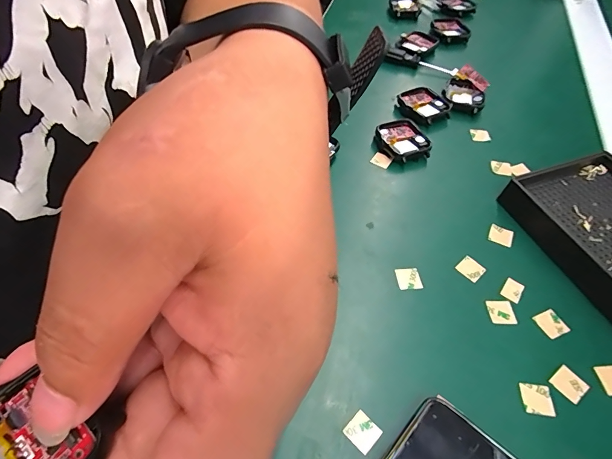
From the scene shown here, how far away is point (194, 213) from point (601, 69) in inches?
22.70

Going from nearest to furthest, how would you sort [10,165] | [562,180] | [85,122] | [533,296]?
[10,165], [85,122], [533,296], [562,180]

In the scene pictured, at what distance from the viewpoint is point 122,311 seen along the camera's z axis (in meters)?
0.077

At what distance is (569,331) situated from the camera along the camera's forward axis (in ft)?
0.786

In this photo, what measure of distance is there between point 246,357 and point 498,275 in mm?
234

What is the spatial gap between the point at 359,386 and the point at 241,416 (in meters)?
0.153

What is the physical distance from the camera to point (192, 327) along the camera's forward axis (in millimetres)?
80

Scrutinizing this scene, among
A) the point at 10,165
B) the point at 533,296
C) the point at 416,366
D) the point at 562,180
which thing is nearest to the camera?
the point at 10,165

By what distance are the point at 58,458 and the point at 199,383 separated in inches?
1.96

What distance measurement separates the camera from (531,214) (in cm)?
27.6

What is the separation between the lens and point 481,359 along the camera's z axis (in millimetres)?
226

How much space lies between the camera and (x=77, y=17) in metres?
0.150

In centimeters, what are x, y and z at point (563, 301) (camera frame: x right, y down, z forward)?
(16.4, 4.6, 25.2)

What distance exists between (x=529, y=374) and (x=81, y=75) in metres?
0.283

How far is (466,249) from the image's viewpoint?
10.82 inches

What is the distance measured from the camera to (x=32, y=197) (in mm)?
163

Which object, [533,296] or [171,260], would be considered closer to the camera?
[171,260]

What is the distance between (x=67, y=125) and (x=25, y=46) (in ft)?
0.116

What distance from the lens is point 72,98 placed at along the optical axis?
160mm

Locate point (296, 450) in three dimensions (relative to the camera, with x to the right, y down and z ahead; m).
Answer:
(-0.006, 0.114, 0.190)

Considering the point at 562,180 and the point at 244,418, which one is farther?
the point at 562,180

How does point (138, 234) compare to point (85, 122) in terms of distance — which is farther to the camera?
point (85, 122)

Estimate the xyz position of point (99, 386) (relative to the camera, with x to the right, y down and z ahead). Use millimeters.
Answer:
(-50, 38, 86)
